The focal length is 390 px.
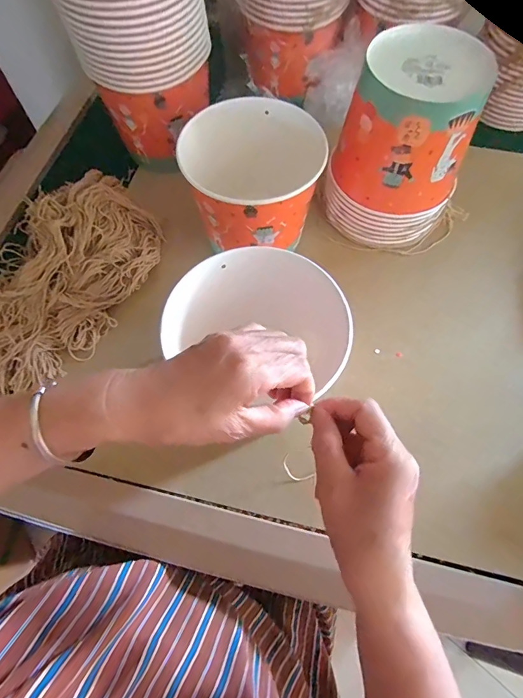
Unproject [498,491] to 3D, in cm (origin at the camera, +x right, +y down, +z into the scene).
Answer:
(25.4, 15.2, 41.5)

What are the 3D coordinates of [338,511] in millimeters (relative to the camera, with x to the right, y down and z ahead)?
(50, 104, 248)

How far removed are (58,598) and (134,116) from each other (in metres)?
0.536

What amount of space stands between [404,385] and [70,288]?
1.370 feet

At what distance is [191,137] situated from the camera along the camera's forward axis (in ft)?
1.421

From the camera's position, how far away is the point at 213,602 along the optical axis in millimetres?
389

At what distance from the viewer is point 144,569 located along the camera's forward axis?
371 millimetres

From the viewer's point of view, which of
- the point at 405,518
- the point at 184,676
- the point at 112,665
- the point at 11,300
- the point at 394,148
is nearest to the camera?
the point at 405,518

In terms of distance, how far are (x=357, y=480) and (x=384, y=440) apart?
0.103 feet

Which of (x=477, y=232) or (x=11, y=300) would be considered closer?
(x=11, y=300)

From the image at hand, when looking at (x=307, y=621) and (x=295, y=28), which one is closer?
(x=307, y=621)

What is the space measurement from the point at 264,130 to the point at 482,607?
1.837 ft

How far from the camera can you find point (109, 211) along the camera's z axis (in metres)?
0.498

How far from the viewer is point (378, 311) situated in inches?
19.66

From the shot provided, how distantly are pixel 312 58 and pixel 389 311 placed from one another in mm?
410

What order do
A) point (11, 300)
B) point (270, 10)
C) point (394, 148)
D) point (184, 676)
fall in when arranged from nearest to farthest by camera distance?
point (184, 676) < point (394, 148) < point (11, 300) < point (270, 10)

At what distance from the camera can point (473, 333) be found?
0.482 meters

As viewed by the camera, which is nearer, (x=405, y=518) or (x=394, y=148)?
(x=405, y=518)

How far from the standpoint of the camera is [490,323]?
0.485 metres

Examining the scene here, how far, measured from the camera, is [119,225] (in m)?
0.499

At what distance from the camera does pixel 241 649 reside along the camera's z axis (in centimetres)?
34.7

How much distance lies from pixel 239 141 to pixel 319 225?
154 millimetres

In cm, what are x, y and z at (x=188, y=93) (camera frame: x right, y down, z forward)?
(-9.4, -32.8, 49.7)
